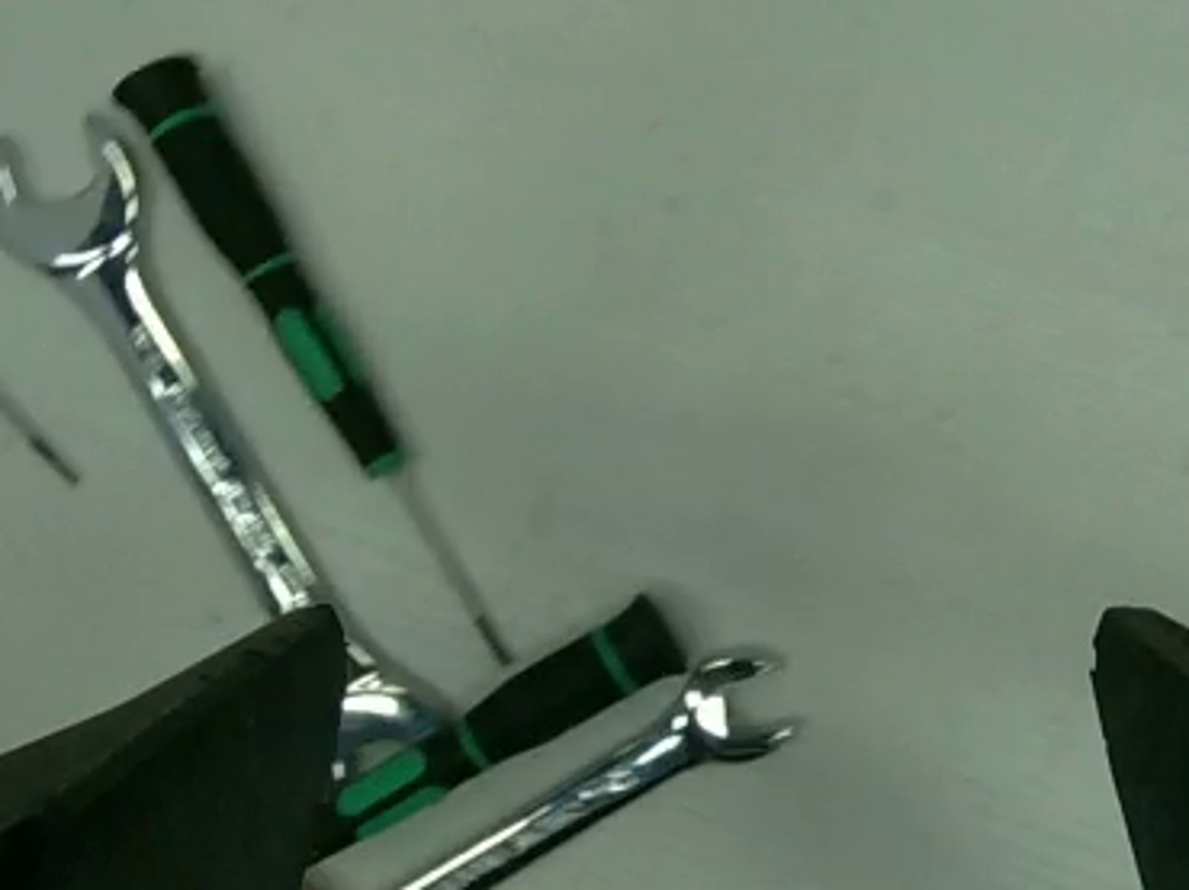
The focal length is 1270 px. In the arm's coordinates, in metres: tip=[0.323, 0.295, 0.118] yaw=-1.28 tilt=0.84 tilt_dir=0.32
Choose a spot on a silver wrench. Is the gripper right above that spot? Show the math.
Silver wrench: pixel (698, 730)
Spot straight below the gripper: (744, 553)
Offset right in the image ≈ -0.011 m
Offset up in the image ≈ -0.039 m
Image right, in the arm's axes = (cos(yaw), sin(yaw)) = (cos(-1.28), sin(-1.28)) = (0.287, -0.958)
Image up, in the arm's axes = (-sin(yaw), cos(yaw)) = (0.958, 0.287)
Move = offset right · image right + offset up · image up = -0.011 · (0.287, -0.958) + (-0.039) · (0.958, 0.287) = (-0.041, -0.001) m
New position = tip + move = (0.323, 0.295) + (-0.041, -0.001) = (0.282, 0.294) m
Distance to move = √((-0.041)² + (-0.001)²) = 0.041 m
Lined up (within 0.02 m)? 0.041 ≥ 0.02, so no
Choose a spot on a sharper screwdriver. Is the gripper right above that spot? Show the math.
Sharper screwdriver: pixel (171, 104)
Spot straight below the gripper: (744, 553)
Offset right in the image ≈ -0.119 m
Offset up in the image ≈ 0.097 m
Image right, in the arm's axes = (cos(yaw), sin(yaw)) = (cos(-1.28), sin(-1.28)) = (0.287, -0.958)
Image up, in the arm's axes = (-sin(yaw), cos(yaw)) = (0.958, 0.287)
Move = offset right · image right + offset up · image up = -0.119 · (0.287, -0.958) + 0.097 · (0.958, 0.287) = (0.059, 0.142) m
New position = tip + move = (0.323, 0.295) + (0.059, 0.142) = (0.382, 0.437) m
Distance to move = √(0.059² + 0.142²) = 0.154 m
Lined up (within 0.02 m)? 0.154 ≥ 0.02, so no
